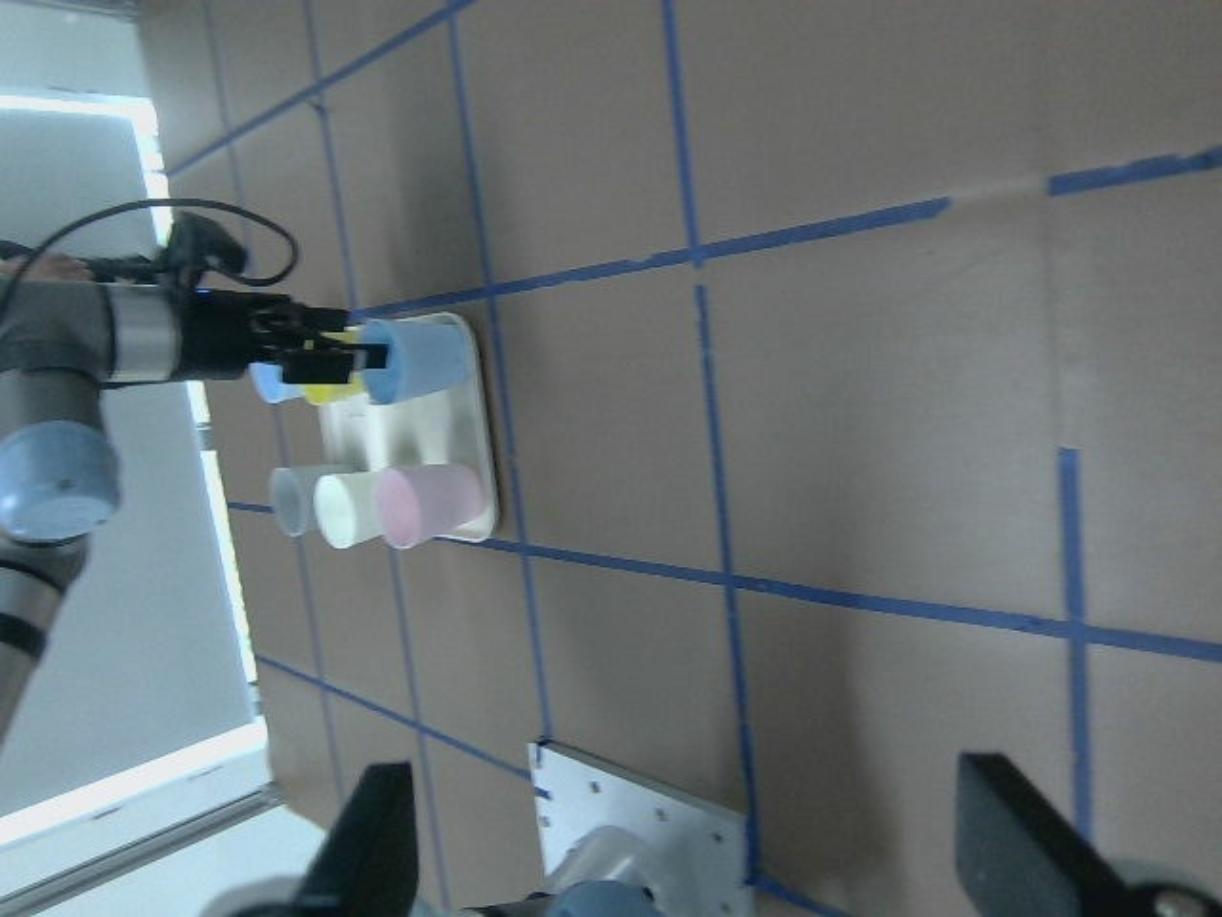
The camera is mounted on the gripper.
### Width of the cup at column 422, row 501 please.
2.6 inches

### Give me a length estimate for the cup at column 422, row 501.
4.0 inches

